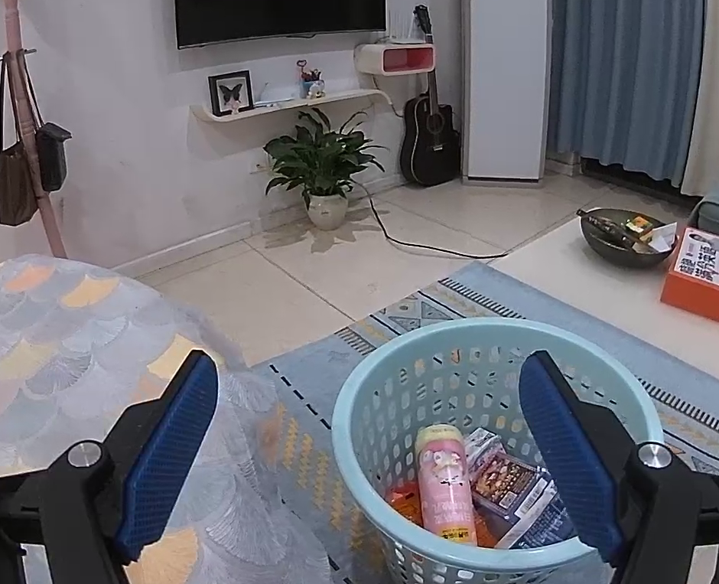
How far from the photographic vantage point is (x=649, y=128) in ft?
7.035

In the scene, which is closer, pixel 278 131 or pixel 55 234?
pixel 55 234

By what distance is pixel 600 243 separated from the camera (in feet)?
3.316

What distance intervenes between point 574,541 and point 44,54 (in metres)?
1.935

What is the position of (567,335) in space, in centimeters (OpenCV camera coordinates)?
(20.0, 4.6, 42.5)

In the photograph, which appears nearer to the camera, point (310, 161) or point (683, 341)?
point (683, 341)

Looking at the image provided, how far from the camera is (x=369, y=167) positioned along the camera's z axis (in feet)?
8.045

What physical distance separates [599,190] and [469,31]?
1.188m

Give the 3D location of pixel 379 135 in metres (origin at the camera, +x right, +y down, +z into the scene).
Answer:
(0.102, -0.830, 2.421)

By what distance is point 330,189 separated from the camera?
6.790 ft

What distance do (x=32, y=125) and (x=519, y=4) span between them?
2.331 meters

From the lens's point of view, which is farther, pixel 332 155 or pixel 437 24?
pixel 437 24

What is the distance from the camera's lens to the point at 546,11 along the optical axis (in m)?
2.039

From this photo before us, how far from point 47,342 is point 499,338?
1.346 ft

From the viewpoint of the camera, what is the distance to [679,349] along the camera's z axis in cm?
74.6

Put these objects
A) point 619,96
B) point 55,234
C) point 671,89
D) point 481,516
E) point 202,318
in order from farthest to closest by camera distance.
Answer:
point 619,96 > point 671,89 > point 55,234 > point 481,516 > point 202,318

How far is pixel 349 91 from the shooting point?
2.154m

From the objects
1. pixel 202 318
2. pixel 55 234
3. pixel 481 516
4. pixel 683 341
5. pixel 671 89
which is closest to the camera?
pixel 202 318

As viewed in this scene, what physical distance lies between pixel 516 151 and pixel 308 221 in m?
1.257

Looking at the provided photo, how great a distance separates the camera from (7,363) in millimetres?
292

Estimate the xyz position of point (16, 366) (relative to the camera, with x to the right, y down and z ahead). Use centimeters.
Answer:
(-26.4, 6.5, 29.1)

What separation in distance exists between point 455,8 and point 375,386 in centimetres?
269.1

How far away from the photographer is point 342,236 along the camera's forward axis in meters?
2.128
